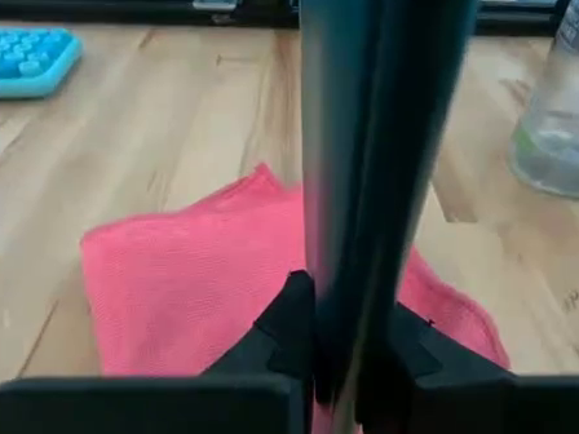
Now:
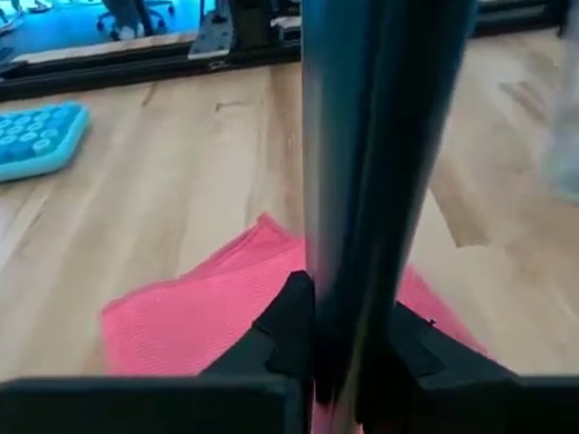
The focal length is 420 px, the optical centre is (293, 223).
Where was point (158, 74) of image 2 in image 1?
[159, 18]
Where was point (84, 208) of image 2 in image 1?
[70, 137]
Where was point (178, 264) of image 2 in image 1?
[171, 199]
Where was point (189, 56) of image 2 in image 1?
[194, 4]
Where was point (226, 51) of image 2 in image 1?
[233, 5]
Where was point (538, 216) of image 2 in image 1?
[526, 204]
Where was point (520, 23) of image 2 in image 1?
[525, 28]
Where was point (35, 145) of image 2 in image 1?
[21, 65]
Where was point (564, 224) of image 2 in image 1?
[550, 214]
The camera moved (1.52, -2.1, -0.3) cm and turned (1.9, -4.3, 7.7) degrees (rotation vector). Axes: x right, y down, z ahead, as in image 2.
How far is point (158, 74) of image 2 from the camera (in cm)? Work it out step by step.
Match in image 1: (159, 18)
Lens distortion: small
Corrected for the turn = (159, 18) rotated by (-1.9, 4.3, -7.7) degrees = (170, 56)
Shift in y = 56 - 74 = -18 px
Pixels from centre = 56 - 223 = -167 px
Depth = (focal length × move down - pixels from centre × move ahead) / shift = (420 × (-2.1) - (-167) × (-0.3)) / (-18) = (-882 - 50.1) / (-18) = -932.1 / (-18) = 51.8 cm
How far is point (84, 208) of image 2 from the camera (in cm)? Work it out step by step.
Match in image 1: (70, 137)
Lens distortion: small
Corrected for the turn = (70, 137) rotated by (-1.9, 4.3, -7.7) degrees = (102, 181)
Shift in y = 181 - 208 = -27 px
Pixels from centre = 181 - 223 = -42 px
Depth = (focal length × move down - pixels from centre × move ahead) / shift = (420 × (-2.1) - (-42) × (-0.3)) / (-27) = (-882 - 12.6) / (-27) = -894.6 / (-27) = 33.1 cm
